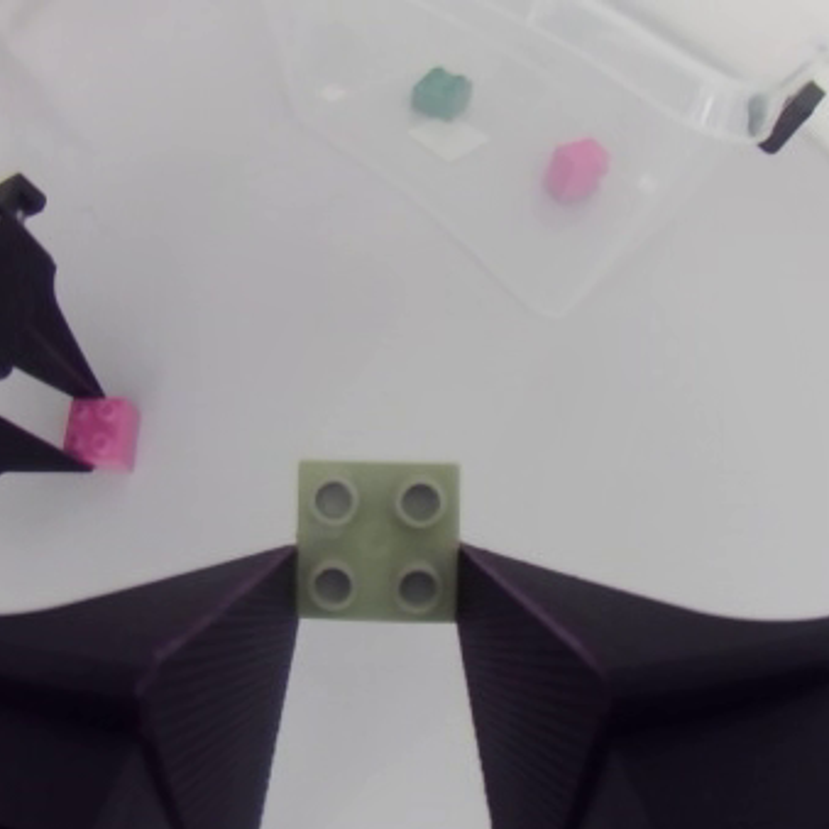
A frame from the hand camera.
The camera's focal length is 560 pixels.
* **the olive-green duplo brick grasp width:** 3.0 cm
